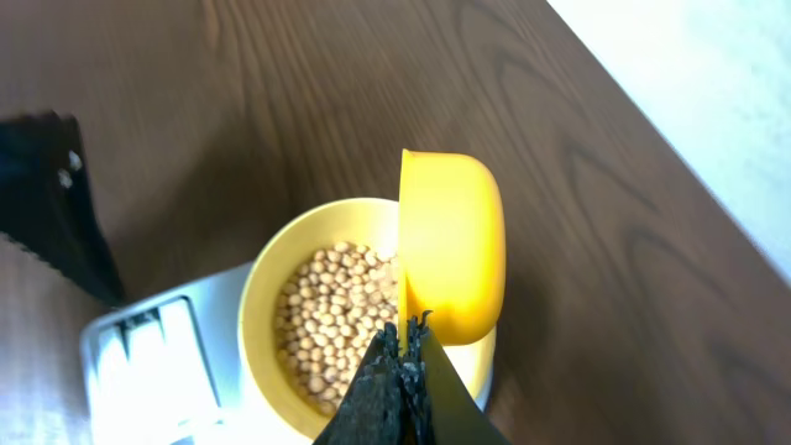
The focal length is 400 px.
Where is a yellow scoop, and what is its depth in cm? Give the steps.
Position in the image: (451, 226)
Endpoints: (398, 247), (504, 247)
Apparent size = 504 − 398 = 106 px
Actual size ≈ 3.1 cm
Distance from the camera = focal length × actual size ÷ apparent size = 400 × 3.1 ÷ 106 = 11.7 cm
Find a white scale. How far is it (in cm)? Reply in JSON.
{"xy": [174, 394], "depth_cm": 21.4}
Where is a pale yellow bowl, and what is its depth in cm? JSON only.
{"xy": [359, 220], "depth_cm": 21.9}
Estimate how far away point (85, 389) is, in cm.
22.4
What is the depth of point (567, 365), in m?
0.28
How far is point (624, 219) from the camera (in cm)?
33.3
